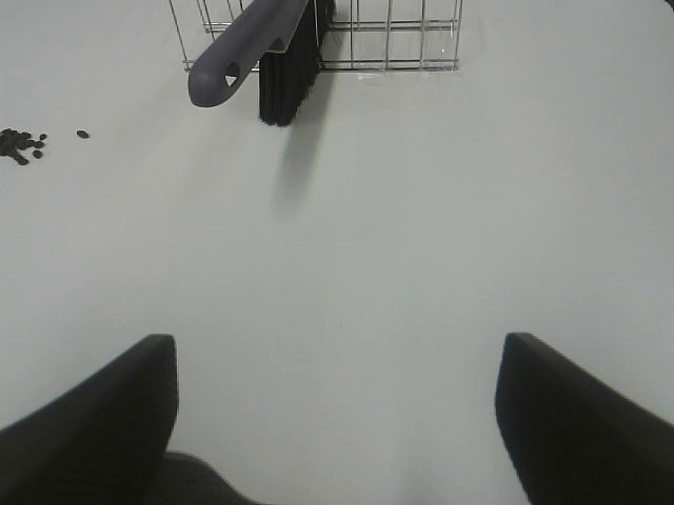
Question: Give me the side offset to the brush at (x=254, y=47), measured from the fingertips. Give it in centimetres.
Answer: For the brush at (x=254, y=47): 5 cm left.

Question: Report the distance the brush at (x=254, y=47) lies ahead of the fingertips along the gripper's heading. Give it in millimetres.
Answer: The brush at (x=254, y=47) is 314 mm ahead.

